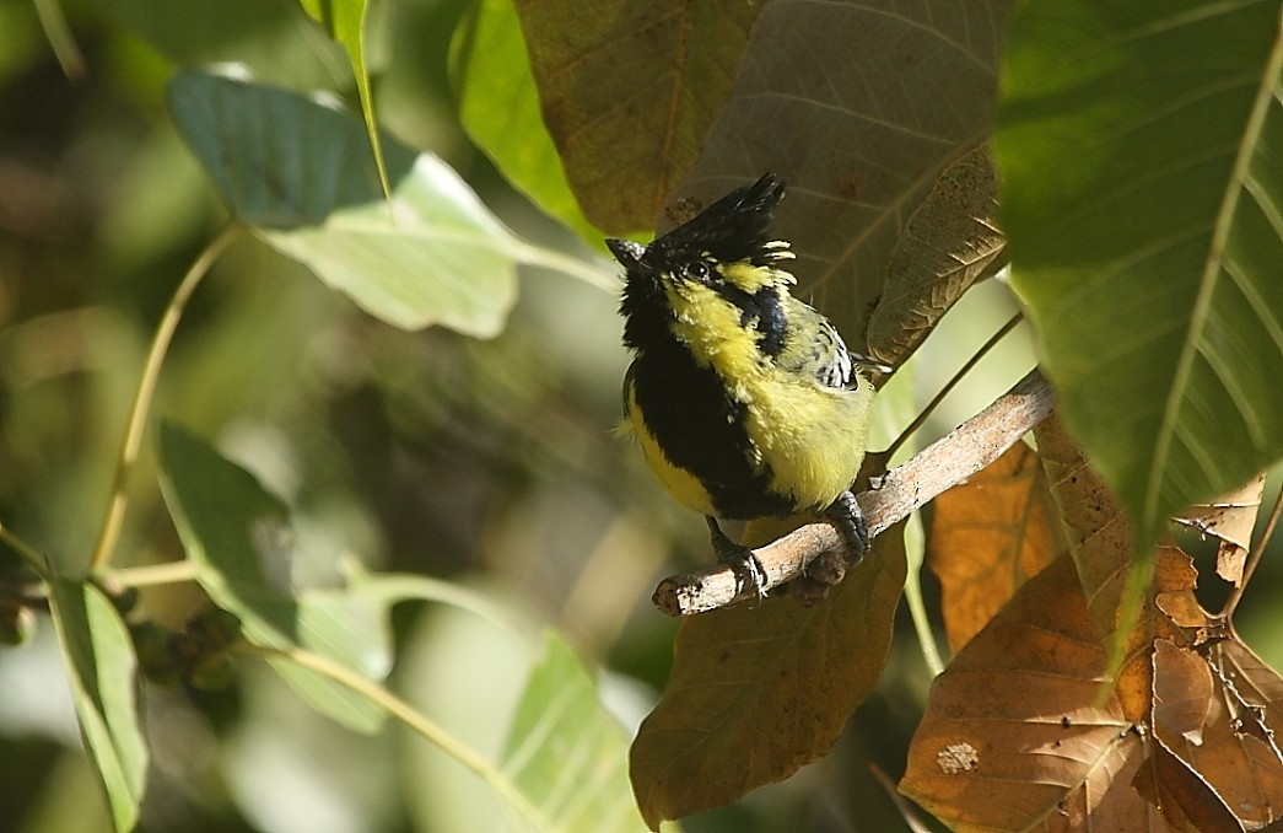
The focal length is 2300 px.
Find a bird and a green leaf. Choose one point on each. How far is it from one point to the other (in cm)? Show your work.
Bird: pixel (740, 377), depth ≈ 51.6 cm
Green leaf: pixel (263, 582), depth ≈ 54.1 cm
Offset across the image ≈ 12.1 cm
Depth offset = 54.1 - 51.6 = 2.5 cm
Distance = √(offset across the image² + depth offset²) = √(12.1² + 2.5²) = 12.4 cm
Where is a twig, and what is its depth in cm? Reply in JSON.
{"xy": [874, 504], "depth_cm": 44.6}
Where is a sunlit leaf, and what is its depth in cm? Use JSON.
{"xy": [348, 204], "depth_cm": 56.7}
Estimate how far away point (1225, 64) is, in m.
0.362
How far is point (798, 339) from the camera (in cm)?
52.4
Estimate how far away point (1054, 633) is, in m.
0.465
